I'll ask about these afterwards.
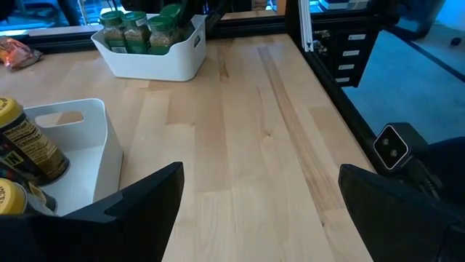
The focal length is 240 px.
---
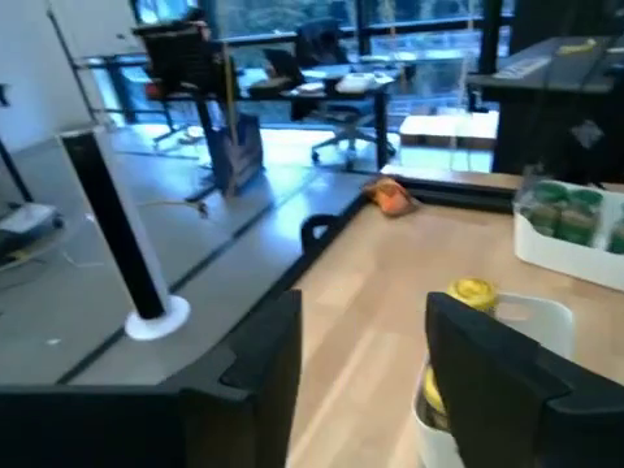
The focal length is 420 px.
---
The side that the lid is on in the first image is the left.
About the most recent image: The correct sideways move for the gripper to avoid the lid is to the left.
